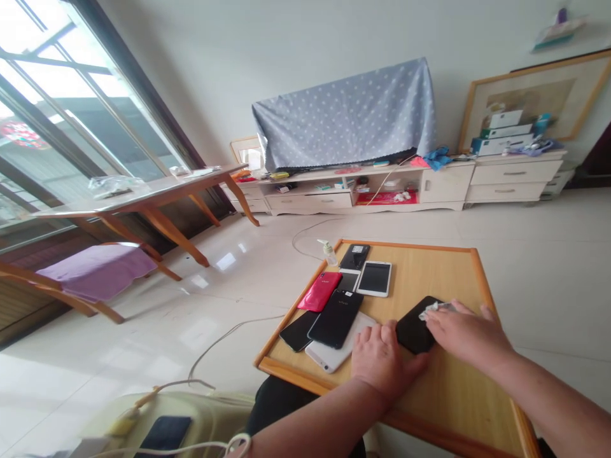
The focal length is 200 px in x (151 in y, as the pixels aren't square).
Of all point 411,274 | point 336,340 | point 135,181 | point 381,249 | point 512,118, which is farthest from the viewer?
point 135,181

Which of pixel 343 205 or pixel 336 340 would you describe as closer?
pixel 336 340

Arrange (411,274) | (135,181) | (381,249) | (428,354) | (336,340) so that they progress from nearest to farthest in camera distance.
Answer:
(428,354)
(336,340)
(411,274)
(381,249)
(135,181)

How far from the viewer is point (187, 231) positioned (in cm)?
255.6

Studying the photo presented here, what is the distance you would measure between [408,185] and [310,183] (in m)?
0.98

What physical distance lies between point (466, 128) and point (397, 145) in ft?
1.82

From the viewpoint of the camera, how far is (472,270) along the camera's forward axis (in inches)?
19.34

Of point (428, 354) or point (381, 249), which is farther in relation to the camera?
point (381, 249)

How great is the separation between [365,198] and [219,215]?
197.7 centimetres

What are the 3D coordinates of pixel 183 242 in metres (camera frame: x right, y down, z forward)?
(-0.941, 0.148, 1.675)

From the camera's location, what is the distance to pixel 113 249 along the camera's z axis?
1.53 meters

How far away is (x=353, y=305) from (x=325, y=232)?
4.350 ft

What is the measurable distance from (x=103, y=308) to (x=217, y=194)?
1879 millimetres

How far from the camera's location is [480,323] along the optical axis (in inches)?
10.99

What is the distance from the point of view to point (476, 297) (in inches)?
16.44

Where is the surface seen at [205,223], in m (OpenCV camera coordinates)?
(-1.154, -0.077, 2.505)

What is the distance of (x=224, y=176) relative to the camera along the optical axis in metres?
1.75

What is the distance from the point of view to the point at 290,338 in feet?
1.42

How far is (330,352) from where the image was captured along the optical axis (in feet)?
1.25

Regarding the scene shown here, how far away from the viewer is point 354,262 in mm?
618

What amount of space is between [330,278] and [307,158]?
168.4 centimetres

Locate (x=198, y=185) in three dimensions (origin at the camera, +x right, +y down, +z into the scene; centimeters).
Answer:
(-77.3, -42.5, 158.9)
